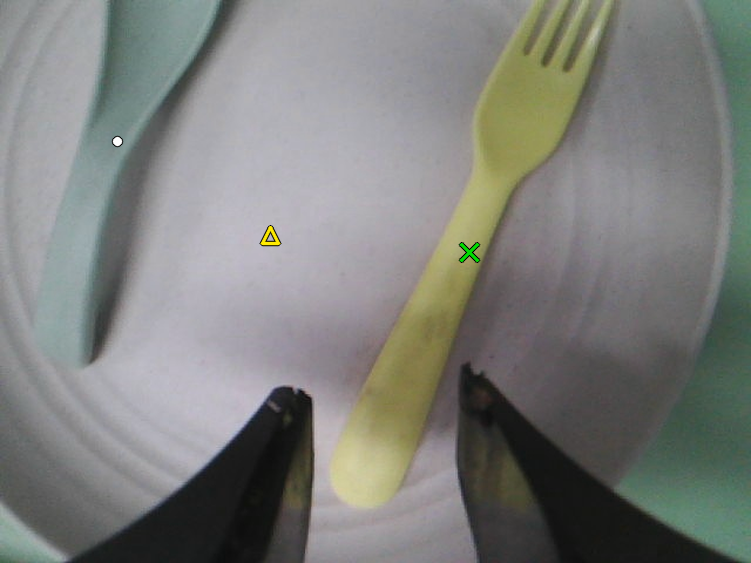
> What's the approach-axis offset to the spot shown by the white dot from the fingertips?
0.069 m
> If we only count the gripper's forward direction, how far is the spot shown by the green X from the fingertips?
0.058 m
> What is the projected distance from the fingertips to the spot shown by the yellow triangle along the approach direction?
0.073 m
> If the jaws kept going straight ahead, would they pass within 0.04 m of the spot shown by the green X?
yes
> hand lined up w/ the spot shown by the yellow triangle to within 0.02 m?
no
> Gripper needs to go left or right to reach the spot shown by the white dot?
left
